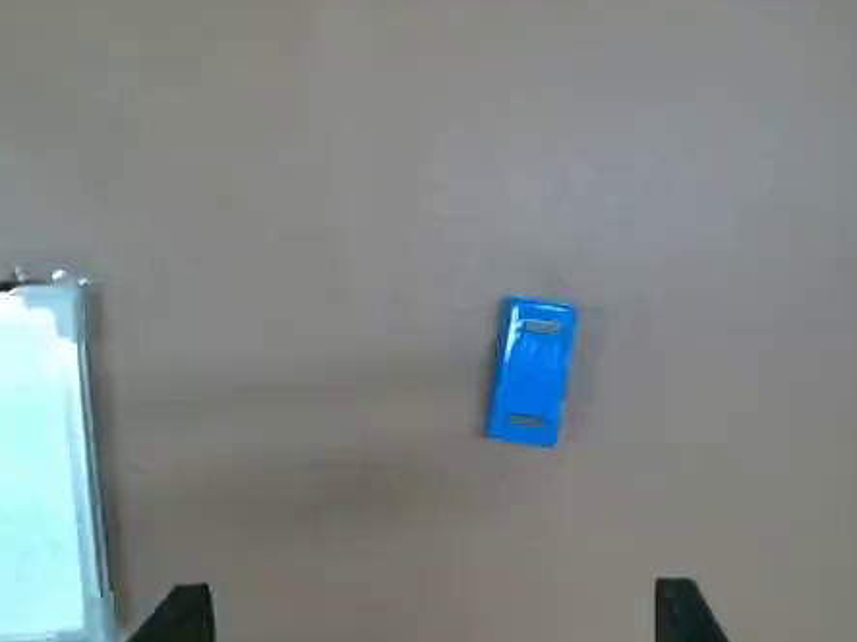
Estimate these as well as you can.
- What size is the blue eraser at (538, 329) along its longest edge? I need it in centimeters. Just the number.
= 10.9
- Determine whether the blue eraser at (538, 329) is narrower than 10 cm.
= yep
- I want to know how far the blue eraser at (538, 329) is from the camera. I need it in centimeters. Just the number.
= 55.8
